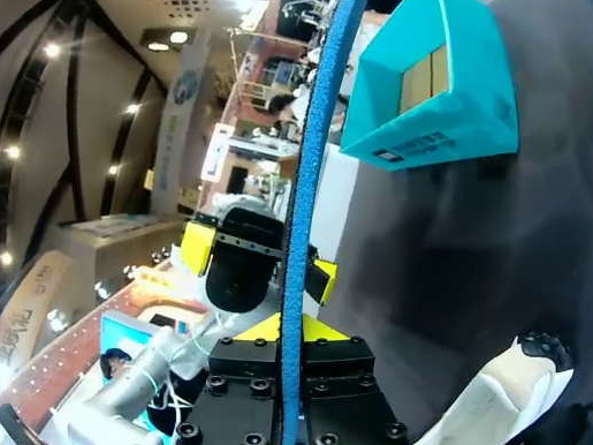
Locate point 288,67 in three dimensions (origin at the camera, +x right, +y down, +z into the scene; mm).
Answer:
(-189, -3988, 5330)

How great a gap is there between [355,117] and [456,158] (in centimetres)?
28.4

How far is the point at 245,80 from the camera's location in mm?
5535

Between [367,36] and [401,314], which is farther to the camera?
[367,36]

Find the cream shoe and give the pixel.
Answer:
(488, 405)

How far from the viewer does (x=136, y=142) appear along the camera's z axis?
5553mm

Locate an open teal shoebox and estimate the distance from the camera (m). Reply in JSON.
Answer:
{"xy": [431, 74], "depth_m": 0.406}

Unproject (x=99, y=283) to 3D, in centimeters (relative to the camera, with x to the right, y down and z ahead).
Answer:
(-398.5, 121.4, 360.2)

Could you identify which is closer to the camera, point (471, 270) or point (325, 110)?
point (325, 110)

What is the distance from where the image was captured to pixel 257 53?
16.571 ft

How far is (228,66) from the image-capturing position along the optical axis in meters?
5.249

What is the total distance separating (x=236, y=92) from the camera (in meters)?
5.740

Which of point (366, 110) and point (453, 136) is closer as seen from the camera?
point (453, 136)

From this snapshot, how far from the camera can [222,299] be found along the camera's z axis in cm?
24.5

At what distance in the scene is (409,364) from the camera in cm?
31.8

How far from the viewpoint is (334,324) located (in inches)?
25.82

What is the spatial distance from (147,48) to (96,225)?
15.842 ft

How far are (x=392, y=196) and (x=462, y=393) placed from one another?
1.490 feet

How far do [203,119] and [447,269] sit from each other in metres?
6.900
